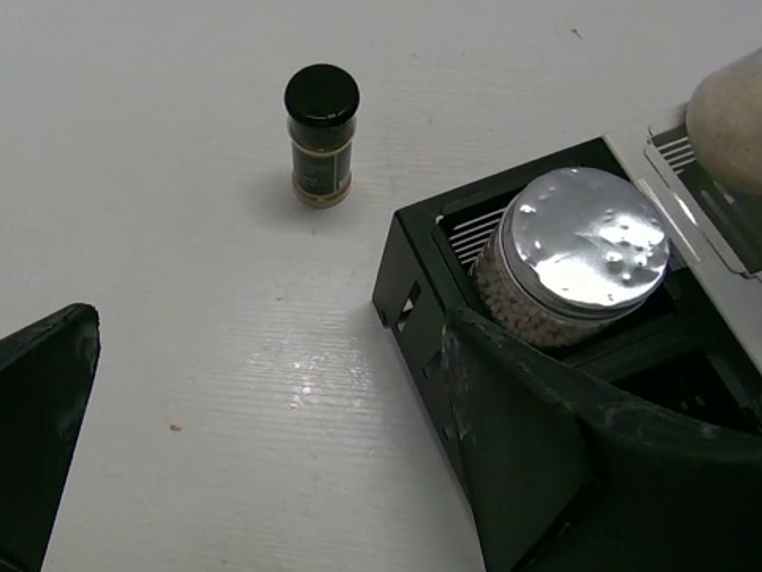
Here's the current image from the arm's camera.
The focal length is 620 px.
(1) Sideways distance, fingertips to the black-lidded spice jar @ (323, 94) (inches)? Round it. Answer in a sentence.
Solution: The arm's lateral step to align the jaws with the black-lidded spice jar @ (323, 94) is 1 inch right.
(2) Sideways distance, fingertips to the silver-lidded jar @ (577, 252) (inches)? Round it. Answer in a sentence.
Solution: The arm's lateral step to align the jaws with the silver-lidded jar @ (577, 252) is 4 inches right.
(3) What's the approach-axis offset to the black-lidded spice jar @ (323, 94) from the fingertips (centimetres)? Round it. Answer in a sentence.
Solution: Ignoring sideways offset, the black-lidded spice jar @ (323, 94) is ahead of the fingertips along the gripper's pointing direction by 20 centimetres.
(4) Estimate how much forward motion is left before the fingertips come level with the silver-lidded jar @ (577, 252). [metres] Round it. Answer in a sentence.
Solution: The axial distance from the jaws to the silver-lidded jar @ (577, 252) is 0.06 metres.
